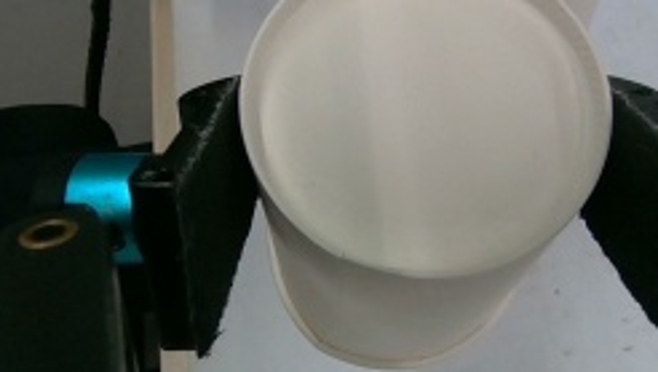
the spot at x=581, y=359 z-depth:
295 mm
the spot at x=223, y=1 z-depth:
420 mm
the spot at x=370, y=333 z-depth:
121 mm
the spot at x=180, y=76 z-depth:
390 mm
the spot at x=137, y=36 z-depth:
1249 mm
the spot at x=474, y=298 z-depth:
97 mm
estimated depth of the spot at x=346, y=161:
94 mm
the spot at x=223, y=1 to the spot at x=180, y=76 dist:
71 mm
